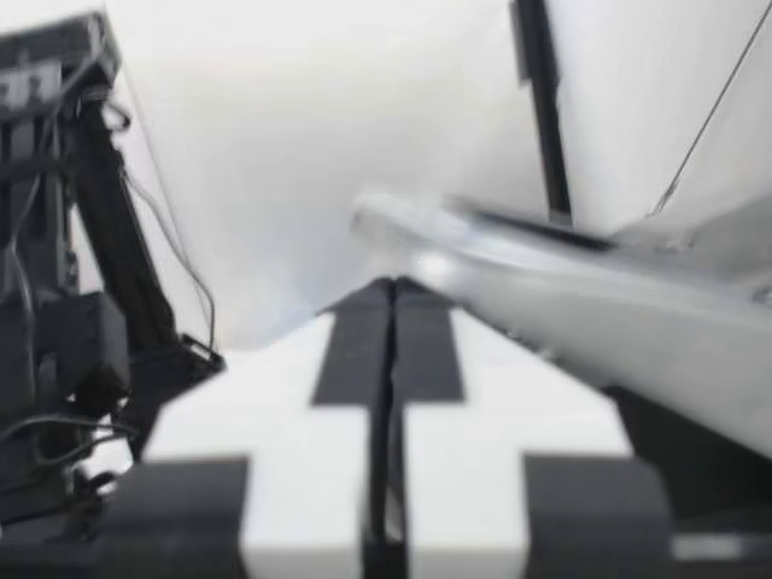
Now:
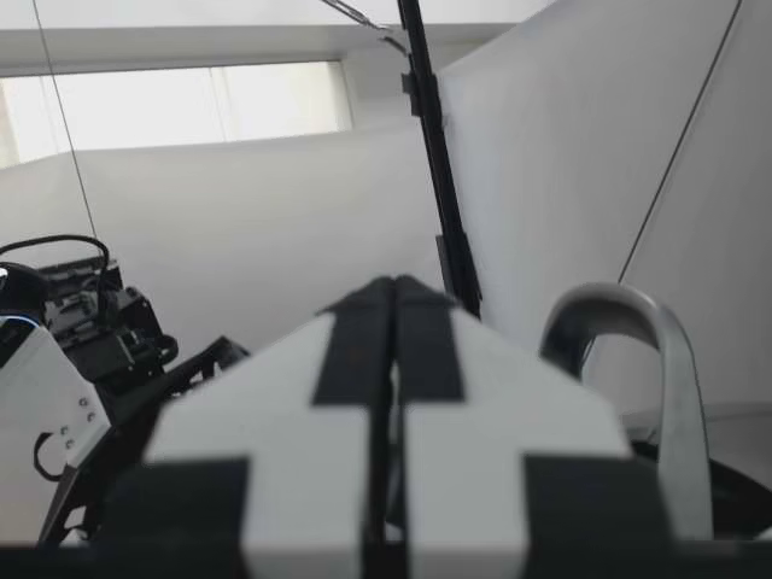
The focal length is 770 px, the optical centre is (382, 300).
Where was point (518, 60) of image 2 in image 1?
out of view
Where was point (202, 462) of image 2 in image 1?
on the gripper
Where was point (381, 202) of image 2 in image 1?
out of view
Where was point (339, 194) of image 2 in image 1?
out of view
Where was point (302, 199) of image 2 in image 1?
out of view
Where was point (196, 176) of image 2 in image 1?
out of view
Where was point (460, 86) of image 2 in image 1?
out of view
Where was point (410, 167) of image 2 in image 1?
out of view
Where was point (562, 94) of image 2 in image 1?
out of view
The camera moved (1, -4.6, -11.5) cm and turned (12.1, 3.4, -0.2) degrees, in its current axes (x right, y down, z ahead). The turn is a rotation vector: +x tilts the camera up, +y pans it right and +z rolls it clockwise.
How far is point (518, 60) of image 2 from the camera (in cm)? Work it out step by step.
Match in image 1: out of view, so can't triangulate
Depth by eye ≈ 69.5 cm
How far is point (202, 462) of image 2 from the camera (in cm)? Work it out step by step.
Match in image 1: it moves with the camera, so can't triangulate
Depth by eye ≈ 6.7 cm
